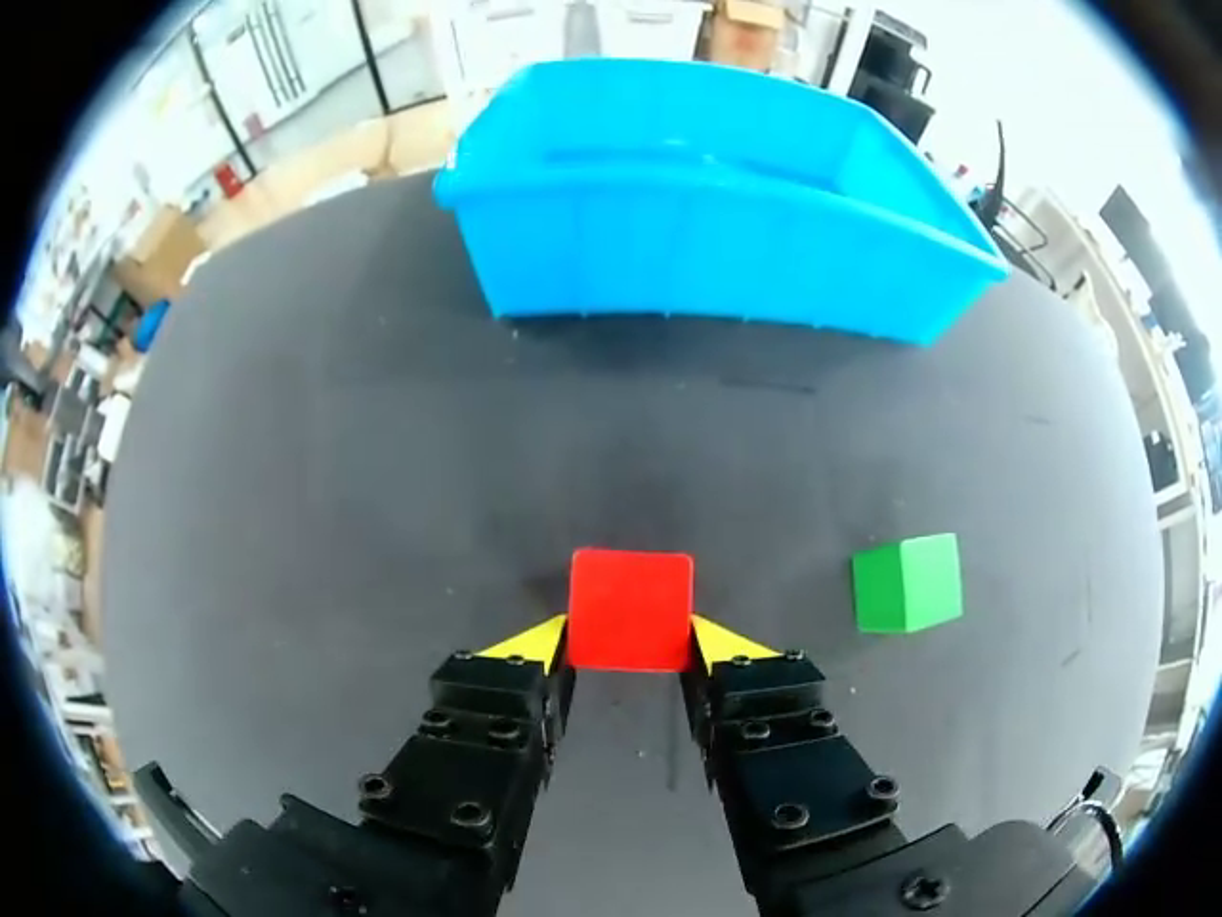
Can you tell me if the red cube at (631,608) is too wide for a gripper that opens to 6 centimetres? Return a boolean.
false
For moving the blue box at (707,230) to the red cube at (631,608), state the direction in the image: up or down.
down
